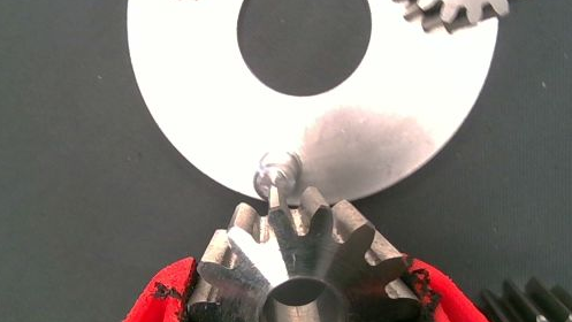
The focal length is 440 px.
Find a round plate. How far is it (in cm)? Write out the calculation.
Pixel: (359, 136)
Edges: (129, 42), (494, 42)
Span in the image = 494 - 129 = 365 px
True span ≈ 13.3 cm
Distance from the camera = focal length · true span / span in the image = 440 · 13.3 / 365 = 16.0 cm
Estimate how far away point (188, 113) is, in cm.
17.4
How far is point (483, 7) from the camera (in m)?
0.128
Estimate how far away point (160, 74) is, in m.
0.172
